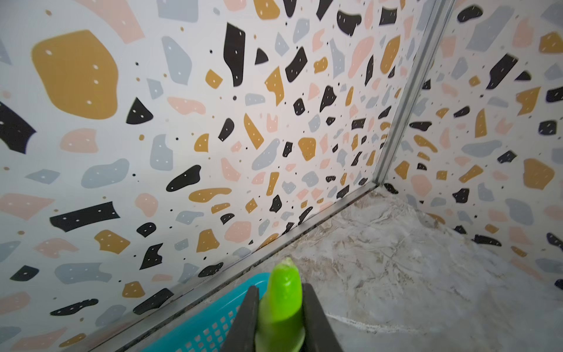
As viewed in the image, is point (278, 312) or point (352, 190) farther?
point (352, 190)

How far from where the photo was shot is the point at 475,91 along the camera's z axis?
43.4cm

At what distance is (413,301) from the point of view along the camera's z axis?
35.6 centimetres

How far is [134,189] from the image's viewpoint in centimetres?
23.9

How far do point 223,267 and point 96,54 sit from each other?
0.356m

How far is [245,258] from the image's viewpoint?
429 millimetres

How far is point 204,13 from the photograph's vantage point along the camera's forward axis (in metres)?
0.201

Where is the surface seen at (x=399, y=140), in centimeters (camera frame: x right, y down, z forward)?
(35.6, -12.2, 57.9)

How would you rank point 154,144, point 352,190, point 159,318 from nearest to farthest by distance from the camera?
point 154,144, point 159,318, point 352,190

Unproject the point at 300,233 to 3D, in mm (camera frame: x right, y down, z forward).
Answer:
(54, 108, 480)

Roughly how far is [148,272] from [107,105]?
231 mm

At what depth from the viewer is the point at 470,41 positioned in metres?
0.416

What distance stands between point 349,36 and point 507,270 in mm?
538

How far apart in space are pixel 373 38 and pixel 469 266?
0.470 m

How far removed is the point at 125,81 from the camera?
19.0 cm

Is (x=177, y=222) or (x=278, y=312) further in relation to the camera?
(x=177, y=222)

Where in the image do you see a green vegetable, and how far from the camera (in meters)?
(281, 307), 0.073 meters

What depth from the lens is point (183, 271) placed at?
348 millimetres
